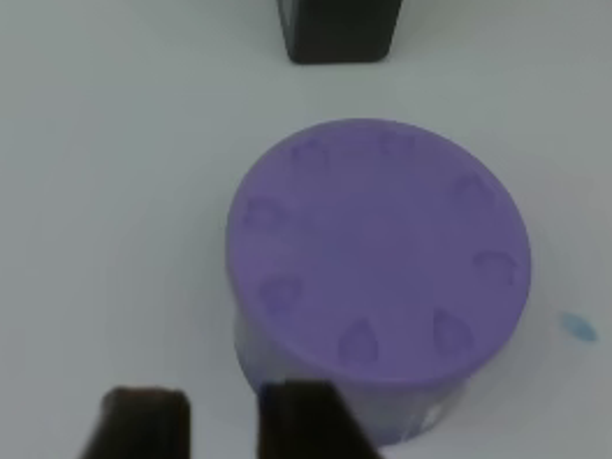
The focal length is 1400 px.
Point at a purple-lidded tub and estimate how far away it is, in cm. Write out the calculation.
Position in the image: (376, 244)
Opposite edges: (232, 208), (508, 336)
Size in the image = √((508 - 232)² + (336 - 208)²) = 304 px
Real size ≈ 7.4 cm
Depth = focal length · real size / size in the image = 1400 · 7.4 / 304 = 34.1 cm
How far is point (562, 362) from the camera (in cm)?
39.1
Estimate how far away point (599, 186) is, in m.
0.426
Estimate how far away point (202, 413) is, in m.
0.379
